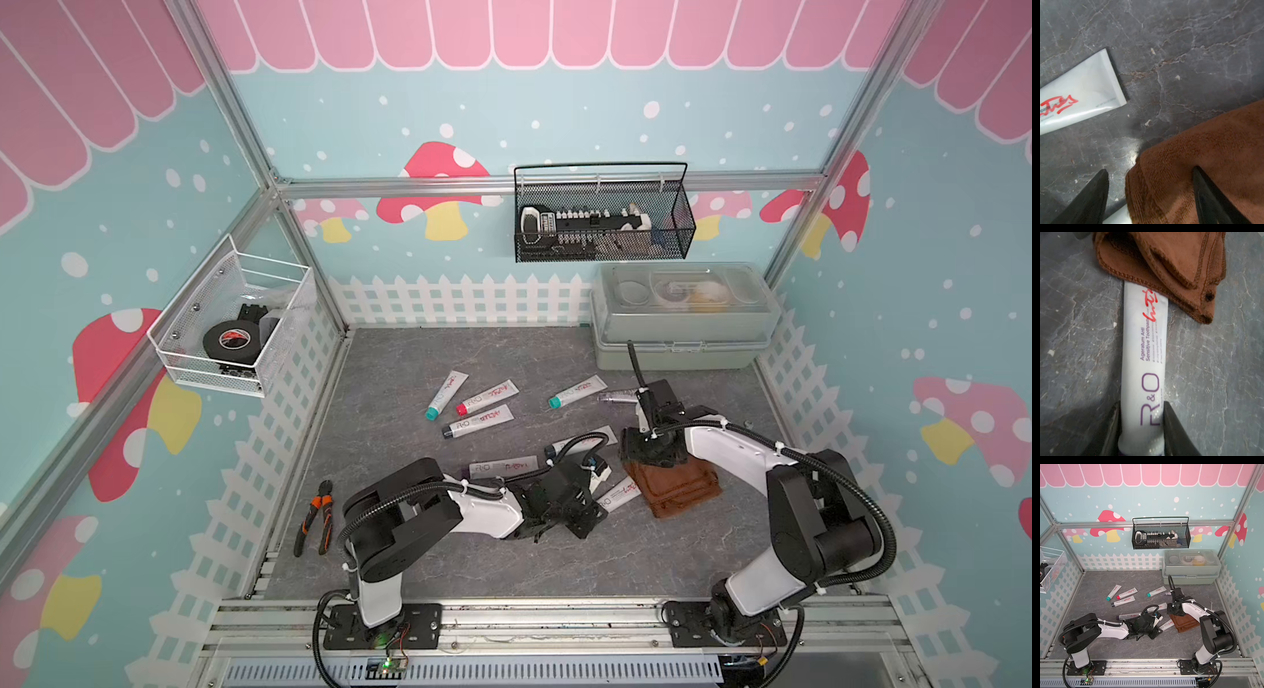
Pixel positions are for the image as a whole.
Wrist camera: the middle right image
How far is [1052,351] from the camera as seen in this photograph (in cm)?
8.6

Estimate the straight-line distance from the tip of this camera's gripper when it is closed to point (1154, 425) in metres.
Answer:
0.02

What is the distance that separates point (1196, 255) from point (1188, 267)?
30 millimetres

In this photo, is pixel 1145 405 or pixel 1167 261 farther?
pixel 1167 261

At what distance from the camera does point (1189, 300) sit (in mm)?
137

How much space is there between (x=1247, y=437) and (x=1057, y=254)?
0.26 meters

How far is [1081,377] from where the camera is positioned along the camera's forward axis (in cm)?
9.1

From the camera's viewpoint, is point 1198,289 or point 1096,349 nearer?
point 1096,349

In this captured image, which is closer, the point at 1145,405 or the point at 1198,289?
the point at 1145,405

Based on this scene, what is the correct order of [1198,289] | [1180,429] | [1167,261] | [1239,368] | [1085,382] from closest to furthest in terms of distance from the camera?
[1180,429]
[1085,382]
[1167,261]
[1198,289]
[1239,368]

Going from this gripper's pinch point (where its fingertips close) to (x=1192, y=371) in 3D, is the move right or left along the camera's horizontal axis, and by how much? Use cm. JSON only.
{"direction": "right", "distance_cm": 5.2}

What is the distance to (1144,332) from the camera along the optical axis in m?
0.10

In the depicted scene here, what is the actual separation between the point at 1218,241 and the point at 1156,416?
0.23m

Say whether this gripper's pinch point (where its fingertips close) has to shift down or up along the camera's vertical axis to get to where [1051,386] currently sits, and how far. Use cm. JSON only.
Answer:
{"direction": "up", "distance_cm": 2.0}

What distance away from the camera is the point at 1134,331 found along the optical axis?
98 millimetres

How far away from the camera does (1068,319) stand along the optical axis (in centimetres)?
9.5

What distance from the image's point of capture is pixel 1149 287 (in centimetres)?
12.0

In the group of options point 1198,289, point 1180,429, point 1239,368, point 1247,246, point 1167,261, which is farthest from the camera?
point 1247,246

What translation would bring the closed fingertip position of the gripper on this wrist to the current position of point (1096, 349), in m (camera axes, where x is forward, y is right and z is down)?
(0.005, -0.035, -0.044)

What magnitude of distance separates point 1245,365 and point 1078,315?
0.20 metres

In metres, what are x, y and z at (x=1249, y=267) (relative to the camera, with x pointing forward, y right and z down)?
(0.259, 0.185, -0.138)

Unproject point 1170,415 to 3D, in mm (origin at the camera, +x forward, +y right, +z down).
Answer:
(81, 11, 42)

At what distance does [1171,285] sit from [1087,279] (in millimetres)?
79

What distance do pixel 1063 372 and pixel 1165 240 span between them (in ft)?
0.47

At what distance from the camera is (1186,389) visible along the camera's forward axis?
130mm

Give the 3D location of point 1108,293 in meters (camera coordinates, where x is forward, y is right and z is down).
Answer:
(0.116, -0.042, -0.046)

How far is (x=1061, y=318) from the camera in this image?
9.3cm
